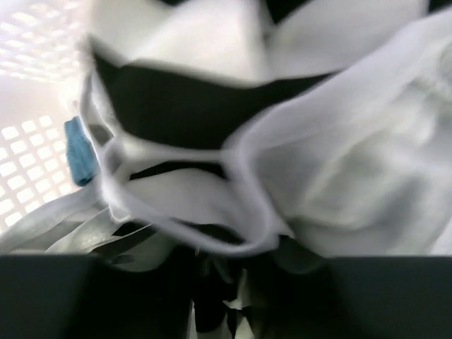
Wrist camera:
1. What's the lateral misalignment of the white plastic basket seen at [41, 32] relative to the jaws?
Something like 85 mm to the left.
2. By how much should the gripper move forward to bring its tips level with the white plastic basket seen at [41, 32]?
Around 49 mm forward.
